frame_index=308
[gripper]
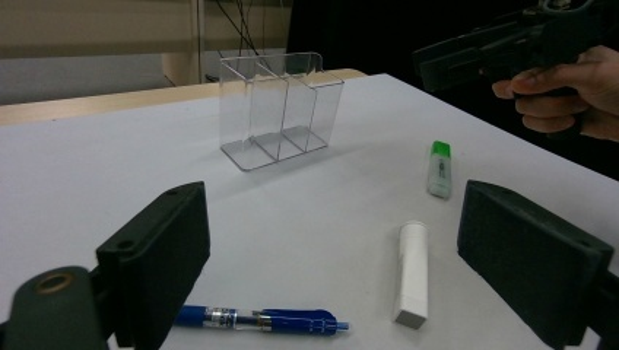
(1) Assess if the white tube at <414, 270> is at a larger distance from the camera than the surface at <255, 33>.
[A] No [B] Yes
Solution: A
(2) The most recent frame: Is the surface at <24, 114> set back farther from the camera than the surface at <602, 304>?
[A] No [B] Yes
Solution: B
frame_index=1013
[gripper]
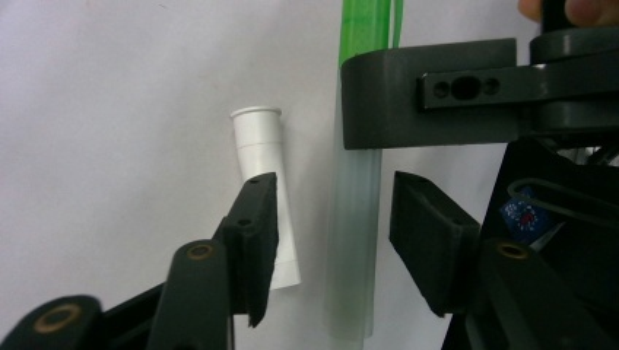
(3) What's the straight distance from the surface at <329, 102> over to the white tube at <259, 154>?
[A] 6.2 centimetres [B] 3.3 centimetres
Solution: A
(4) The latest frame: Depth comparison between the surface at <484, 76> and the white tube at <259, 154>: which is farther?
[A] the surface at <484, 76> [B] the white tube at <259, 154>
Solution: B
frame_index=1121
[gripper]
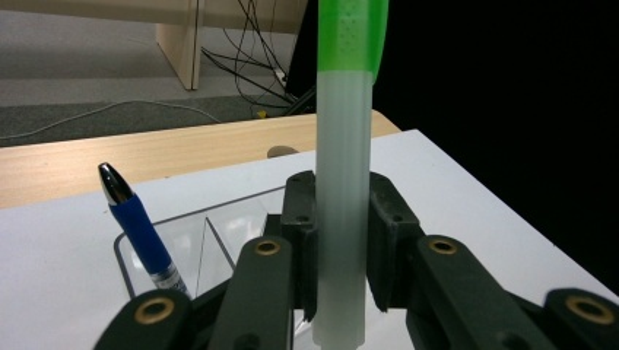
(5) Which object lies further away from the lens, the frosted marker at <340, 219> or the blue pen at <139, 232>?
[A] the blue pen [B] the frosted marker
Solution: A
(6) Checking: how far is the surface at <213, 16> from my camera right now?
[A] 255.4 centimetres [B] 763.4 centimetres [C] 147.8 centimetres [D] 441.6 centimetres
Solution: C
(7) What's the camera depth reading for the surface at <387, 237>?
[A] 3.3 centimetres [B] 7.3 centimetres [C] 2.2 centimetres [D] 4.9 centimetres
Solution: B
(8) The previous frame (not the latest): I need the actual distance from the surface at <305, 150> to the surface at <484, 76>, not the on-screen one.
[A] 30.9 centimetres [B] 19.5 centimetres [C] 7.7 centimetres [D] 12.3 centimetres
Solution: D
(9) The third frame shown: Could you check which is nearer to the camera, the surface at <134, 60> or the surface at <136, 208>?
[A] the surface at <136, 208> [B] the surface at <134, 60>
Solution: A
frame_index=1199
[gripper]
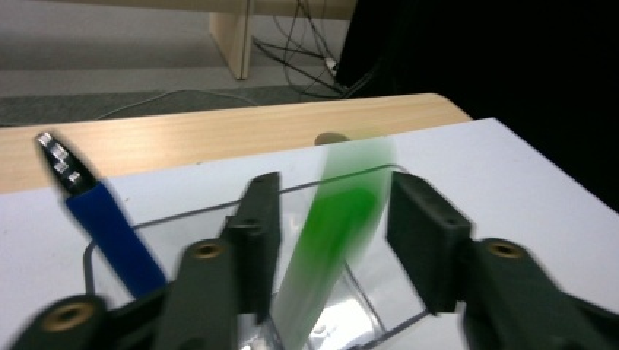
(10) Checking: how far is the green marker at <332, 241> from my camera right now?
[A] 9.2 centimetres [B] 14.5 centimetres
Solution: A
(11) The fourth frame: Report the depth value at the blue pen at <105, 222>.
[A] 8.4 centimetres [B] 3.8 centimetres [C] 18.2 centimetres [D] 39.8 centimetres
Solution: A
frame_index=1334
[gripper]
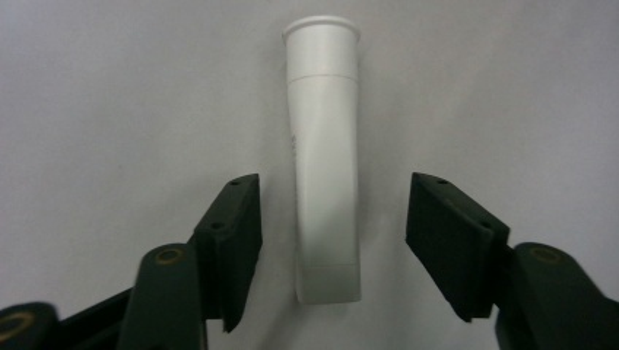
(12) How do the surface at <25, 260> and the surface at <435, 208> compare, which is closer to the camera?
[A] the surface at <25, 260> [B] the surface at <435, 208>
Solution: B
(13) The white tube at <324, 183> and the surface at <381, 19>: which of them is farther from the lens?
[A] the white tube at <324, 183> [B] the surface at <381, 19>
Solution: B
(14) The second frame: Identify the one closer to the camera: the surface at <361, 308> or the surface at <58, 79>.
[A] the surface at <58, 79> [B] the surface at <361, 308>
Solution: B
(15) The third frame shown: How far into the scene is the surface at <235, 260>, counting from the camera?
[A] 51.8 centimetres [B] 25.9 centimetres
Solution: B
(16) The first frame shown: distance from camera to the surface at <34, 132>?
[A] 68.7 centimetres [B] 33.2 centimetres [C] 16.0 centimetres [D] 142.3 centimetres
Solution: B
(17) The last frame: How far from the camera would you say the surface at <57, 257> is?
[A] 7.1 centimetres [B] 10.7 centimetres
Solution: B
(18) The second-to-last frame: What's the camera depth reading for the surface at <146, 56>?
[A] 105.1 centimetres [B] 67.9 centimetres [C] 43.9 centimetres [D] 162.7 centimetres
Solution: D
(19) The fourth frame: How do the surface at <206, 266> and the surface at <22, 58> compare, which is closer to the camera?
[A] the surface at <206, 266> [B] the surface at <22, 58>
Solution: A
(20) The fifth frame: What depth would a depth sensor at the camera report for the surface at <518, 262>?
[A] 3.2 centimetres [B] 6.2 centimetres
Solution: B
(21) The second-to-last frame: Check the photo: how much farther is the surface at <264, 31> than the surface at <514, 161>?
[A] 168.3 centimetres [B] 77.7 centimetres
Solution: A
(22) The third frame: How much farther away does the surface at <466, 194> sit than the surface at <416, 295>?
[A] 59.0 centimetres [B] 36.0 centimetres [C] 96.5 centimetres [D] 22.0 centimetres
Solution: B
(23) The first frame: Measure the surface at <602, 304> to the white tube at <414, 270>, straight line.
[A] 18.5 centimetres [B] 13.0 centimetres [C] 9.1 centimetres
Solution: A
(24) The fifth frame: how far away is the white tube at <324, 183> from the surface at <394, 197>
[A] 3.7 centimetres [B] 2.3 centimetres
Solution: A
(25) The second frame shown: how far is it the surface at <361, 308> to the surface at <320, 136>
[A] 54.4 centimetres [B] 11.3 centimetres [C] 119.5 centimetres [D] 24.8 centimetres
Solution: B
